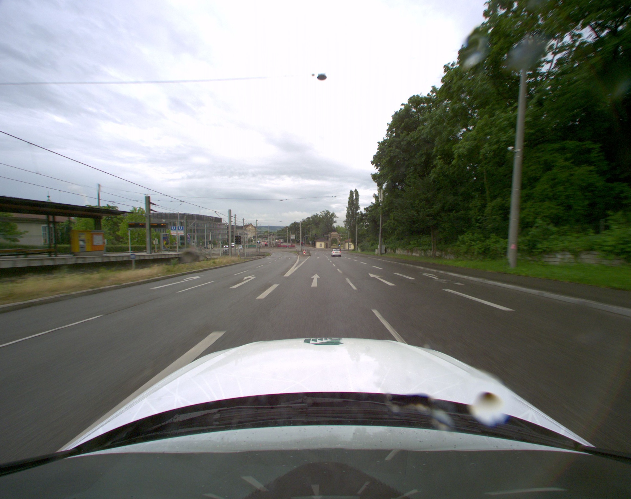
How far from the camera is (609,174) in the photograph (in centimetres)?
1672

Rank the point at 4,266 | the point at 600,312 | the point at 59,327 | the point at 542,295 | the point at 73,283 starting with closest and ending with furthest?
1. the point at 59,327
2. the point at 600,312
3. the point at 542,295
4. the point at 73,283
5. the point at 4,266

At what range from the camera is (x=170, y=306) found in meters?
6.52

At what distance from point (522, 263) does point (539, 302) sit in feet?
24.7

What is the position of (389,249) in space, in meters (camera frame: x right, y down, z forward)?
(12.29, 0.27, 41.43)

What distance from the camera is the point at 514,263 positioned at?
40.6 feet

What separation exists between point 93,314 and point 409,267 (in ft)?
53.4

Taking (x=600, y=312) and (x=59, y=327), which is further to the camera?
(x=600, y=312)

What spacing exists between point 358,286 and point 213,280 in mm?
7203

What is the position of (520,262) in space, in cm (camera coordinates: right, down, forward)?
(1077, 74, 1267)

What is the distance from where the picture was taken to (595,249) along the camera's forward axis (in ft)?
33.8

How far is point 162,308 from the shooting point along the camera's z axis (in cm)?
633

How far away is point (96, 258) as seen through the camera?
15.9 m

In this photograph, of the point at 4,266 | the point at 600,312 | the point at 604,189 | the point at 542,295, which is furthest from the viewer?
the point at 604,189

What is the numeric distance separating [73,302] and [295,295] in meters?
6.66

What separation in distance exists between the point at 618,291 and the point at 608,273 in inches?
62.8

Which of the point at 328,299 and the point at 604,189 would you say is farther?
the point at 604,189

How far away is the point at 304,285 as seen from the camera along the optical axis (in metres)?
9.39

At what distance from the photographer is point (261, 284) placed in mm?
10282

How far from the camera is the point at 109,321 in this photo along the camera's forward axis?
5168 mm

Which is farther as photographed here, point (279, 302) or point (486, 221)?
point (486, 221)

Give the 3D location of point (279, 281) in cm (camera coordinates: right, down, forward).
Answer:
(-185, 153, 1091)

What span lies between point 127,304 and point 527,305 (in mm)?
10649
